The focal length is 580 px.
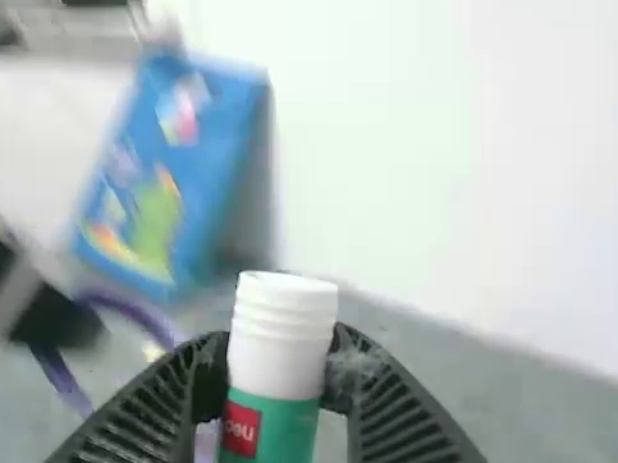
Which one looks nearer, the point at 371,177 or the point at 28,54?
the point at 371,177

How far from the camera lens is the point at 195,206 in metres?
0.63

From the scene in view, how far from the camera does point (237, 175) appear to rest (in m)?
0.64

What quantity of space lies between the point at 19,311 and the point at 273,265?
50.7cm

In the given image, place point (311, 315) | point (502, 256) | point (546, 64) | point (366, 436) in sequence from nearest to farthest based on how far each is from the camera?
point (366, 436)
point (311, 315)
point (546, 64)
point (502, 256)

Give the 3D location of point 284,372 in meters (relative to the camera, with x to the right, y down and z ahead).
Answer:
(-0.005, 0.027, 0.112)

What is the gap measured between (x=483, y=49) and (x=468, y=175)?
4.42 inches

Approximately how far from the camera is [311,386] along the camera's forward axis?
114 millimetres

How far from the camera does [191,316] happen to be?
1.942ft

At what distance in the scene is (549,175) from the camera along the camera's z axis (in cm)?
49.5

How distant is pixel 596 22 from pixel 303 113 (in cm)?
29.1

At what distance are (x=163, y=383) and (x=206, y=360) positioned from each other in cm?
1.3

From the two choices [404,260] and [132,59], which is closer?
[404,260]

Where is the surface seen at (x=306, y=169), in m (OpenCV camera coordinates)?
(-0.003, -0.069, 0.643)

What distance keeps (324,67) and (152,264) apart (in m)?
0.28

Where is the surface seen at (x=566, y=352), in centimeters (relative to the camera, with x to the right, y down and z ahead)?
(23.5, 11.0, 52.8)

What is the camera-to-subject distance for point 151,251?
0.64 metres

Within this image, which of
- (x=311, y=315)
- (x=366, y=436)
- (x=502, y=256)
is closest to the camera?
(x=366, y=436)

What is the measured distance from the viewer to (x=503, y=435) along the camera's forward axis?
0.44 m

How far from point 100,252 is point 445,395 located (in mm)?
417

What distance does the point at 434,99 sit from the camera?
1.758 feet

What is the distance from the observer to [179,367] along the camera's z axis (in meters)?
0.11

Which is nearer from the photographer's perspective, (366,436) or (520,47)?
(366,436)
